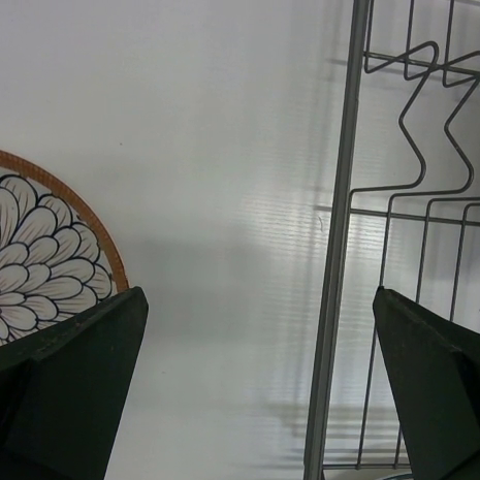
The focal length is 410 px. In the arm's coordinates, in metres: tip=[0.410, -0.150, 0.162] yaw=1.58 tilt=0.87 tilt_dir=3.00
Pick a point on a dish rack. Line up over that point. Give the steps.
Dish rack: at (452, 235)
Going straight down, the gripper lands at: (230, 269)
Gap right in the picture ≈ 0.176 m
Gap up in the picture ≈ 0.022 m
Picture right, in the arm's axes = (cos(yaw), sin(yaw)) = (cos(1.58), sin(1.58)) = (-0.009, 1.000)
Picture up, in the arm's axes = (-sin(yaw), cos(yaw)) = (-1.000, -0.009)
Move = gap right × picture right + gap up × picture up = 0.176 × (-0.009, 1.000) + 0.022 × (-1.000, -0.009) = (-0.024, 0.176) m
Goal = tip + move = (0.410, -0.150) + (-0.024, 0.176) = (0.386, 0.026) m
Length of the move = √((-0.024)² + 0.176²) = 0.178 m
Already lined up (within 0.02 m)? 0.178 ≥ 0.02, so no
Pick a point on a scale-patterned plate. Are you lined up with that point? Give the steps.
Scale-patterned plate: at (30, 257)
Going straight down, the gripper lands at: (230, 269)
Gap right in the picture ≈ -0.134 m
Gap up in the picture ≈ 0.011 m
Picture right, in the arm's axes = (cos(yaw), sin(yaw)) = (cos(1.58), sin(1.58)) = (-0.009, 1.000)
Picture up, in the arm's axes = (-sin(yaw), cos(yaw)) = (-1.000, -0.009)
Move = gap right × picture right + gap up × picture up = -0.134 × (-0.009, 1.000) + 0.011 × (-1.000, -0.009) = (-0.010, -0.134) m
Goal = tip + move = (0.410, -0.150) + (-0.010, -0.134) = (0.400, -0.284) m
Length of the move = √((-0.010)² + (-0.134)²) = 0.134 m
Lined up (within 0.02 m)? 0.134 ≥ 0.02, so no
